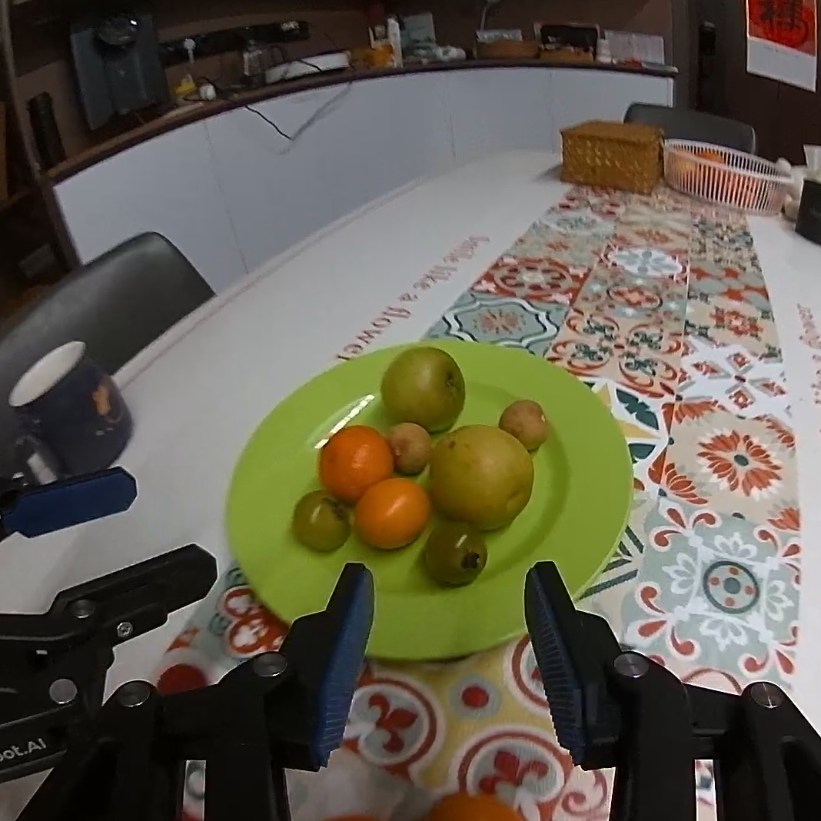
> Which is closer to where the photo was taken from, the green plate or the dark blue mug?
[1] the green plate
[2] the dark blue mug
[1]
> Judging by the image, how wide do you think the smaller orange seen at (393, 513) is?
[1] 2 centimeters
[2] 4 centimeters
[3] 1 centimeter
[2]
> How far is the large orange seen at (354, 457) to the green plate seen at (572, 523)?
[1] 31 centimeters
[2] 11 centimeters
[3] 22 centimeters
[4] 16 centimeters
[2]
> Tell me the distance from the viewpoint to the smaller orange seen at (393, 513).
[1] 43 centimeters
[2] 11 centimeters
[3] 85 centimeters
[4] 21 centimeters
[4]
